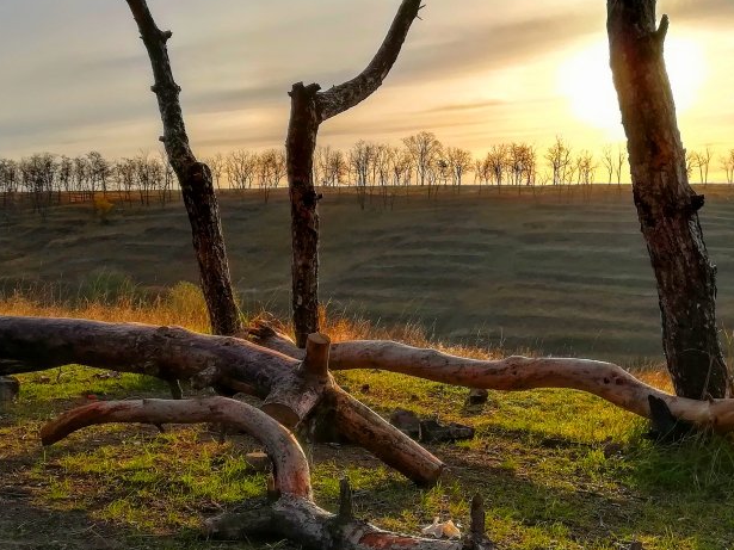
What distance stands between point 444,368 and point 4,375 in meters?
4.14

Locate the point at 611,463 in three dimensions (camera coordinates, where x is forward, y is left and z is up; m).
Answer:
(5.76, -1.86, -1.44)

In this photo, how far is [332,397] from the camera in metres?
5.47

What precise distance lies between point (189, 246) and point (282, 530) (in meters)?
75.2

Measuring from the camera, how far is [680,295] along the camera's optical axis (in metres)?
6.14

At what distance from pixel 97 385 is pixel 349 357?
2714 mm

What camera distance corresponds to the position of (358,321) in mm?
12014

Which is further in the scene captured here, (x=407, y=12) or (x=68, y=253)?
(x=68, y=253)

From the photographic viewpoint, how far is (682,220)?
238 inches

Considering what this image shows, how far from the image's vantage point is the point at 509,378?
22.4 feet

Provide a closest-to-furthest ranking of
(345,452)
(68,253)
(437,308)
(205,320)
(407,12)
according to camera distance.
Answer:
1. (345,452)
2. (407,12)
3. (205,320)
4. (437,308)
5. (68,253)

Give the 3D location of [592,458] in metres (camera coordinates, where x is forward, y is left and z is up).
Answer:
(5.84, -1.74, -1.42)

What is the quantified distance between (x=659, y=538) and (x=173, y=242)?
78.7m

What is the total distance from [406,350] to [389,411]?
0.61 meters

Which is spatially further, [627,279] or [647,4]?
[627,279]

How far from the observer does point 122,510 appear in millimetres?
4513

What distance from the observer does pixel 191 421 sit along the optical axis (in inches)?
199

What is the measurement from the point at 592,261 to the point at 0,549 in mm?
72599

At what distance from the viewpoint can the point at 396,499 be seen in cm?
496

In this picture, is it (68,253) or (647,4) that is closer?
(647,4)

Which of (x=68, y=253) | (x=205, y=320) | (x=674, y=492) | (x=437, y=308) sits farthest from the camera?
(x=68, y=253)

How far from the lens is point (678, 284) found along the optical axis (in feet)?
20.1

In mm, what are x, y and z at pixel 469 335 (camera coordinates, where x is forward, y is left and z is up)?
(56339, -7557, -4486)
